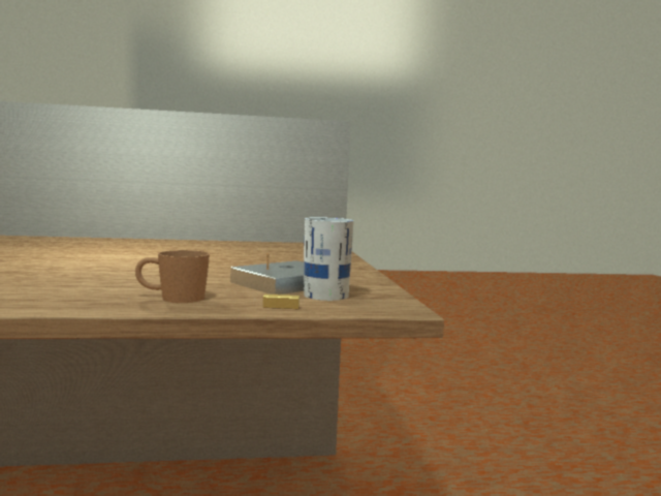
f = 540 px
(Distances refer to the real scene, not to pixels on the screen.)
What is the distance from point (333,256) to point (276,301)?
12.5 cm.
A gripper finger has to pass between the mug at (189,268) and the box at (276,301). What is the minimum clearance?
9.9 cm.
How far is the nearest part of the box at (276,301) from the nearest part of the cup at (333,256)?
6.3 cm.
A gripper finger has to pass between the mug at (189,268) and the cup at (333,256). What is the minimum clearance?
15.7 cm.
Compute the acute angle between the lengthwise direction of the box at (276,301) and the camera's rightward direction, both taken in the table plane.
1°.
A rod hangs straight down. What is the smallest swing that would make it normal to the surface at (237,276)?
90°.
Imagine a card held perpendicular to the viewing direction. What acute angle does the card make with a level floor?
83°.
